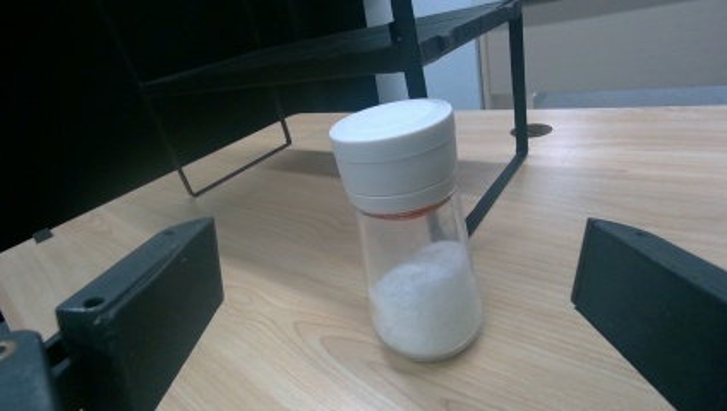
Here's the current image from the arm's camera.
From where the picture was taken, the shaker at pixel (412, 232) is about 17.5 cm away.
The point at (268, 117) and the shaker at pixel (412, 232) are 149.6 cm apart.
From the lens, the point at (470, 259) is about 20.0 cm away.
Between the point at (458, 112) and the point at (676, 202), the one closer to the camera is the point at (676, 202).
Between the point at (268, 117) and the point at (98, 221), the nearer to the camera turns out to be the point at (98, 221).
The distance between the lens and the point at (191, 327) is 7.9 cm.
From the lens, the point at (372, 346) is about 23.3 cm away.
